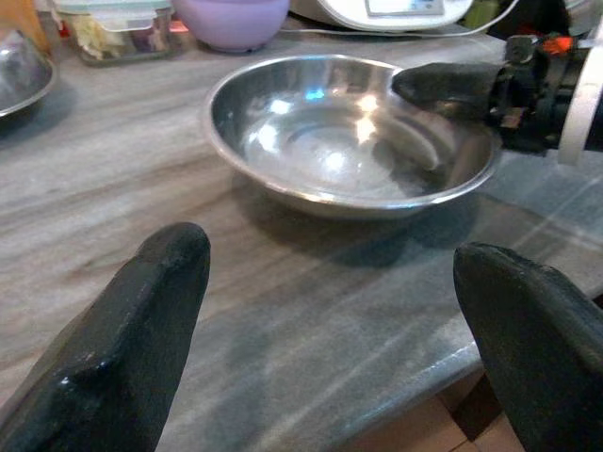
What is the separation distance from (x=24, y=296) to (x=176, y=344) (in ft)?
0.42

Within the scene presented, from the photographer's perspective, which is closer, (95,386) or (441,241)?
(95,386)

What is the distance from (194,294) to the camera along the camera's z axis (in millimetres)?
88

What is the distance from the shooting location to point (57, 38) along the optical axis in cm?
38.4

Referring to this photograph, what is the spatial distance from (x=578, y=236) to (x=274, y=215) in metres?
0.17

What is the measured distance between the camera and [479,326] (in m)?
0.09

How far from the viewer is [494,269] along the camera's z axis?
3.33 inches

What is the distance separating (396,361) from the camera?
0.15 m

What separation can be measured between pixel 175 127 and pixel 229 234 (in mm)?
122

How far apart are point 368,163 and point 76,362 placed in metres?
0.21

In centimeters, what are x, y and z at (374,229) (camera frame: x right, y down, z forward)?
(3.7, 0.2, 20.5)

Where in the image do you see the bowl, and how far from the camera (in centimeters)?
[349, 141], 25.9 centimeters

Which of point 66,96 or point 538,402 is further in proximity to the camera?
point 66,96

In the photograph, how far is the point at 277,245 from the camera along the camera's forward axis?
0.19m

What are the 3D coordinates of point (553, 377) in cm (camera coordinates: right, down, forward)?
(4.2, 2.6, 6.5)

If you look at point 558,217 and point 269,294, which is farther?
point 558,217

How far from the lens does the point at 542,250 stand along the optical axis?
201 millimetres

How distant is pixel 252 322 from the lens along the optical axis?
159 millimetres
